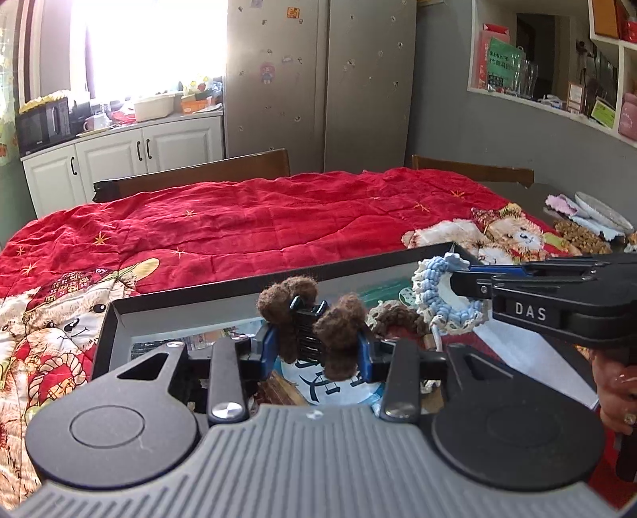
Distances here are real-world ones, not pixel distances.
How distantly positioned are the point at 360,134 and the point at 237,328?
1320 mm

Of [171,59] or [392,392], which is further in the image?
[171,59]

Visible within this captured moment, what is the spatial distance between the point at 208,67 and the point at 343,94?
1025mm

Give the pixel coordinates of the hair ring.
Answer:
(427, 283)

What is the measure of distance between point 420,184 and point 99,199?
0.67 m

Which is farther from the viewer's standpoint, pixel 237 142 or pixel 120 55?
pixel 120 55

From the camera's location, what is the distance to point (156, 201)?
1.367 ft

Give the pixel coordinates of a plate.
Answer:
(601, 210)

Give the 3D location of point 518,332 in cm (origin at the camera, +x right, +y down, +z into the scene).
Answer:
(17.5, 6.9, 20.4)

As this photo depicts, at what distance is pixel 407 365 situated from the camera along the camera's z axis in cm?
8.3

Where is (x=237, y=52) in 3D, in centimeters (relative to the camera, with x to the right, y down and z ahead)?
(-32.3, -82.1, 98.4)

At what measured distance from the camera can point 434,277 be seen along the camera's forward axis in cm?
20.1

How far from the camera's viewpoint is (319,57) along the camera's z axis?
1.09m

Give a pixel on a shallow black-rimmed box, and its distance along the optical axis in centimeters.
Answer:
(249,287), 22.2 centimeters

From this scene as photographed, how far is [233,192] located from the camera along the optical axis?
0.43 m

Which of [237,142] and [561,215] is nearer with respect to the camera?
[561,215]

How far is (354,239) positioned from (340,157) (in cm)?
112.6

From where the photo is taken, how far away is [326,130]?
4.217 feet

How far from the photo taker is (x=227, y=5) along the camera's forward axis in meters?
0.89

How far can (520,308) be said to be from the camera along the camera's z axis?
0.404 feet
